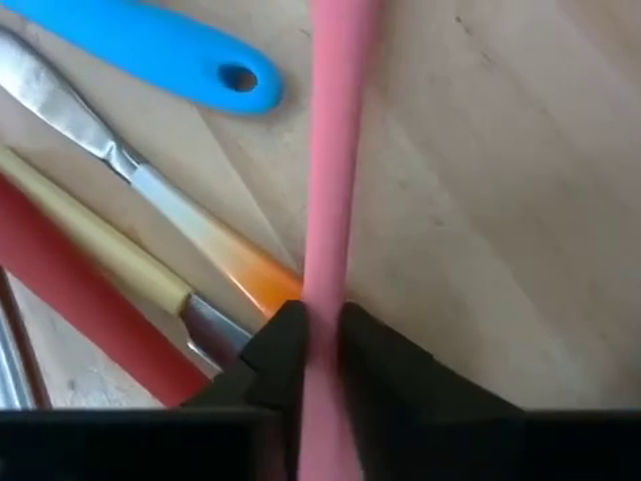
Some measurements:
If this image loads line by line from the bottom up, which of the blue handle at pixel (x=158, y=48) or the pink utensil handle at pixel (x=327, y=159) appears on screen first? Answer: the pink utensil handle
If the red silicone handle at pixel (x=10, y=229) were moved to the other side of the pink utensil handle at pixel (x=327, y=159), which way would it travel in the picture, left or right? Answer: right
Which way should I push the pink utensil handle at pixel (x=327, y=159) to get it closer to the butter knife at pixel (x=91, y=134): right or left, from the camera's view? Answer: left
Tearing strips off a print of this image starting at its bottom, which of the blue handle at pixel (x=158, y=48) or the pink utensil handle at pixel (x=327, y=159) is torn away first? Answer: the pink utensil handle
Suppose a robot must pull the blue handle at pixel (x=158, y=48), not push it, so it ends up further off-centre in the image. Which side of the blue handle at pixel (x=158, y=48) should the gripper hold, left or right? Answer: left
